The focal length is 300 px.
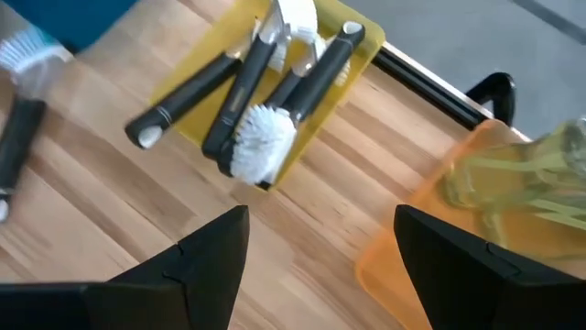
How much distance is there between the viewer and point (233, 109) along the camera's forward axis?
31.9cm

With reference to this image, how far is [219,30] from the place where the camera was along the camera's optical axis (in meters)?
0.382

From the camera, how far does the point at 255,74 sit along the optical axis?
0.338m

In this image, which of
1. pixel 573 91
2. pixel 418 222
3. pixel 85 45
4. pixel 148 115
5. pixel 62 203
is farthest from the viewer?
pixel 573 91

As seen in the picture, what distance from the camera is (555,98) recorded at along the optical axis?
4.442 ft

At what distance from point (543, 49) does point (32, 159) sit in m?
1.917

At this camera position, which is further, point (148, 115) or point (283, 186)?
point (283, 186)

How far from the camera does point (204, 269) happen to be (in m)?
0.066

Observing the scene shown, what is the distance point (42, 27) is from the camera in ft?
1.214

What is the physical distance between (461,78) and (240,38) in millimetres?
1303

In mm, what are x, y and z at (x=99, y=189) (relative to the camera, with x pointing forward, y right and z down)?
(383, -260, 33)

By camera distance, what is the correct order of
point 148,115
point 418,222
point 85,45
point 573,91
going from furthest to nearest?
1. point 573,91
2. point 85,45
3. point 148,115
4. point 418,222

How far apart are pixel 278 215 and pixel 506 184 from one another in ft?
0.836

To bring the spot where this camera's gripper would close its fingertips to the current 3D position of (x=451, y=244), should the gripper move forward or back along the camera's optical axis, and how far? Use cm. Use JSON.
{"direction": "back", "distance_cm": 3.6}

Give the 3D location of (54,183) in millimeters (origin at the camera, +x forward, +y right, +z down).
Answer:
(383, -319, 26)

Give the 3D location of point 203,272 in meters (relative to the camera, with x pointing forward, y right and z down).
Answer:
(0.066, -0.021, 0.024)

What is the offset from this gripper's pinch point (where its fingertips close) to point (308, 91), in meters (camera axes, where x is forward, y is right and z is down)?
(0.225, 0.000, -0.101)

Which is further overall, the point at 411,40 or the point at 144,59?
the point at 411,40

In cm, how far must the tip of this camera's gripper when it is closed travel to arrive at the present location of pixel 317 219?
27.9

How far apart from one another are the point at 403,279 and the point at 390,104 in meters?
0.232

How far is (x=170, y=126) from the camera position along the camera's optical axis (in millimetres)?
322

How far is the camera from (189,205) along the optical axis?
1.255ft

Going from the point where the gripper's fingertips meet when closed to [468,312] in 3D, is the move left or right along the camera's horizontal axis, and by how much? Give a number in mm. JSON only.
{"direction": "right", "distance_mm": 29}

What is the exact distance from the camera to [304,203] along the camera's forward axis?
0.387 meters

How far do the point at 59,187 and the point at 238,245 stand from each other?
0.414 meters

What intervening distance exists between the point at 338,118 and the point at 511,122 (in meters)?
0.220

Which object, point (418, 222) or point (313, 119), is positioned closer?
point (418, 222)
